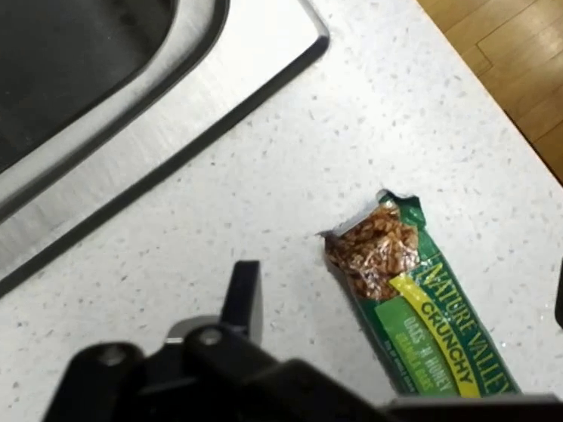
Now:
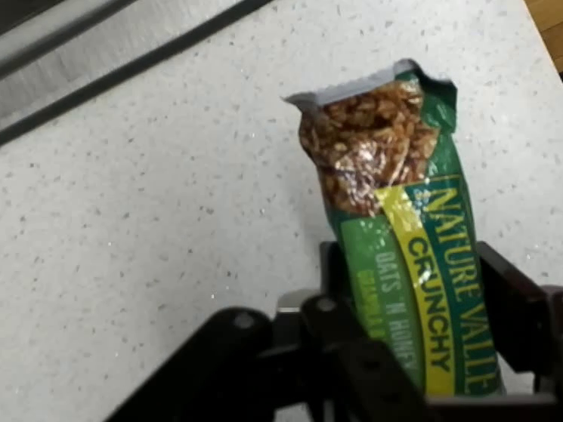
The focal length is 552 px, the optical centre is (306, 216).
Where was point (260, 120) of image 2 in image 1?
[254, 233]
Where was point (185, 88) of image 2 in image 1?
[173, 215]
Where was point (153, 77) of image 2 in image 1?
[138, 210]
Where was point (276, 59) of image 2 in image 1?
[259, 171]
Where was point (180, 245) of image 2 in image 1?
hidden
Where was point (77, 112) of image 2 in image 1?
[62, 260]
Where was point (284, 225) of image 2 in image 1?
[298, 333]
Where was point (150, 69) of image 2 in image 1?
[133, 203]
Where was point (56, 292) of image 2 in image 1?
out of view
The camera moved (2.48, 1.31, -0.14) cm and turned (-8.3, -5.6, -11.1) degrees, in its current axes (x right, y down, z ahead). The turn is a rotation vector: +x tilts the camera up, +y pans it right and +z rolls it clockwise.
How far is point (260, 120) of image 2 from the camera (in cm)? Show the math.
Same point in image 1: (254, 233)
Lens distortion: small
With the camera's turn undone = (254, 233) rotated by (8.3, 5.6, 11.1) degrees = (313, 148)
Disparity in x = 313 - 260 = 53 px
Pixels from centre = 313 - 306 = 7 px
Depth = (focal length * move right - pixels from centre * move ahead) / disparity = (552 * 2.48 - 7 * (-0.14)) / 53 = (1368.96 - (-0.98)) / 53 = 1369.94 / 53 = 25.8 cm
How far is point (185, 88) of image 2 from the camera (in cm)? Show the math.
Same point in image 1: (173, 215)
Lens distortion: small
With the camera's turn undone = (173, 215) rotated by (8.3, 5.6, 11.1) degrees = (238, 115)
Disparity in x = 238 - 185 = 53 px
Pixels from centre = 238 - 306 = -68 px
Depth = (focal length * move right - pixels from centre * move ahead) / disparity = (552 * 2.48 - (-68) * (-0.14)) / 53 = (1368.96 - 9.52) / 53 = 1359.44 / 53 = 25.6 cm
